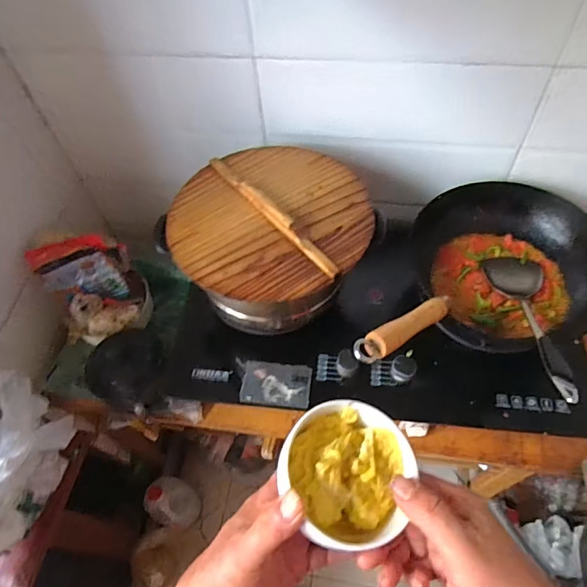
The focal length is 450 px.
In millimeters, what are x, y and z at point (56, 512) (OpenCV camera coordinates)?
(-391, 360, 748)

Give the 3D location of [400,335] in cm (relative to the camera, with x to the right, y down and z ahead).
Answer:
(12.9, 5.0, 54.9)

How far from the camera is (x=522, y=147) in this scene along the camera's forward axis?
0.785 meters

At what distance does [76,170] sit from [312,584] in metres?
1.236

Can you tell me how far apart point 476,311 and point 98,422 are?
0.811 m

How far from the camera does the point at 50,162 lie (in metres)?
0.944

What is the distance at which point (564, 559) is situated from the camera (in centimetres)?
102.3

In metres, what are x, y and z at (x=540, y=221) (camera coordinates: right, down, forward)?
(0.440, -0.129, 0.811)

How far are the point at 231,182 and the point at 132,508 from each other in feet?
3.534

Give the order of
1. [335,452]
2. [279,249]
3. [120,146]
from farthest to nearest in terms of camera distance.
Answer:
[120,146] → [279,249] → [335,452]

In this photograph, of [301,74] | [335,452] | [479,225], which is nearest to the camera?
[335,452]

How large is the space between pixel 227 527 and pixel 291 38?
68.9 cm

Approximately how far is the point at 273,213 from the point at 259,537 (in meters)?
0.459

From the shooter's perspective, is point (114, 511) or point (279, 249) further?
point (114, 511)

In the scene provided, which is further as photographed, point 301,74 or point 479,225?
point 479,225

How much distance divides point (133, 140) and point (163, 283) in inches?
13.88

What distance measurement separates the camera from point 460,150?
2.777ft

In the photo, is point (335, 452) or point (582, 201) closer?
point (335, 452)

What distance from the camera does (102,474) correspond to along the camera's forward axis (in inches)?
46.57

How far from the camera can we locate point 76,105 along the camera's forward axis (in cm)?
94.0

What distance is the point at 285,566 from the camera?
36.1 centimetres

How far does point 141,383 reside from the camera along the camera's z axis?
0.826 metres

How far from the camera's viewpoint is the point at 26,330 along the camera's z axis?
872 mm
